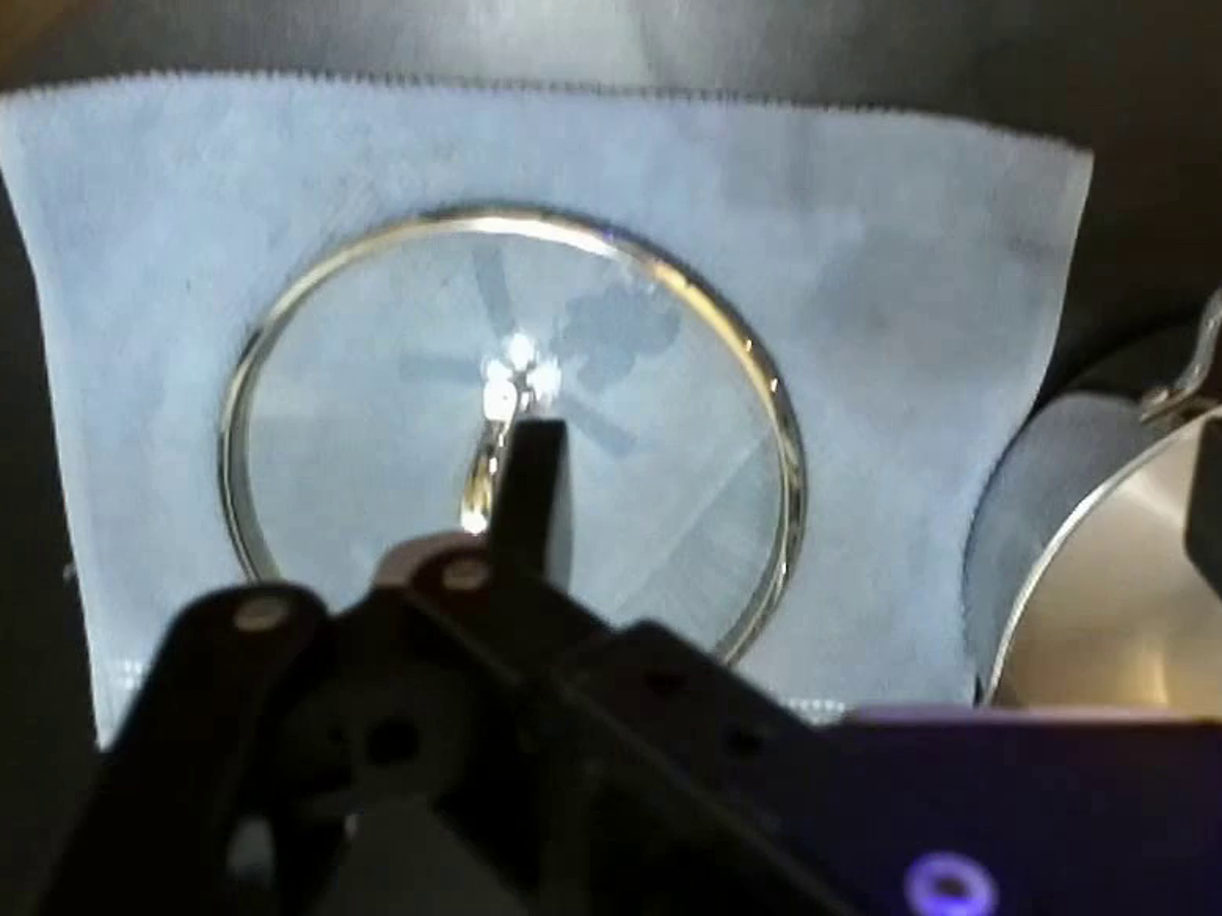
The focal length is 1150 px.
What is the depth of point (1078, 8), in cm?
43.3
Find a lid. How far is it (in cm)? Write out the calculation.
Pixel: (487, 317)
Opposite edges: (232, 383), (800, 454)
Size in pixels = sqrt((800 - 232)**2 + (454 - 383)**2) = 572 px
Actual size ~ 24.4 cm
Distance = focal length * actual size / size in pixels = 1150 * 24.4 / 572 = 49.1 cm
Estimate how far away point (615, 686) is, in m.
0.091
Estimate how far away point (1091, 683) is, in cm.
48.2
